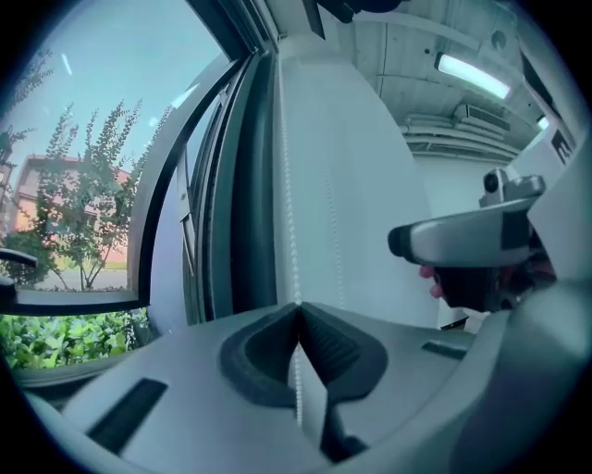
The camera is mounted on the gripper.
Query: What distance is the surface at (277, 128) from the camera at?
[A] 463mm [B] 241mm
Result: [B]
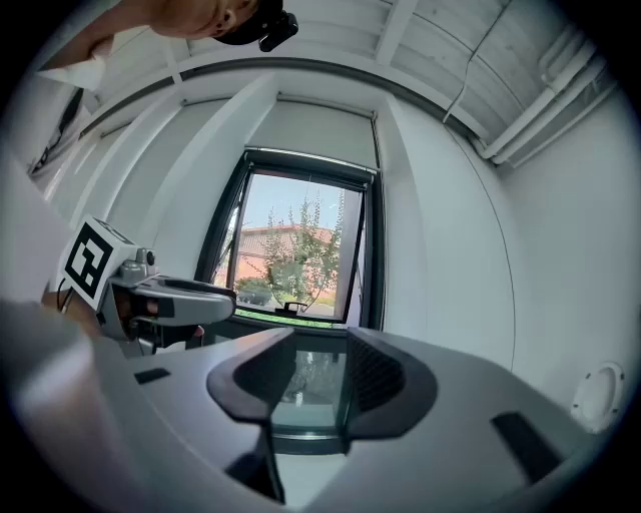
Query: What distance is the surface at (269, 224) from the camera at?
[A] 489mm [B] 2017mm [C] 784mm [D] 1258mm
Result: [C]
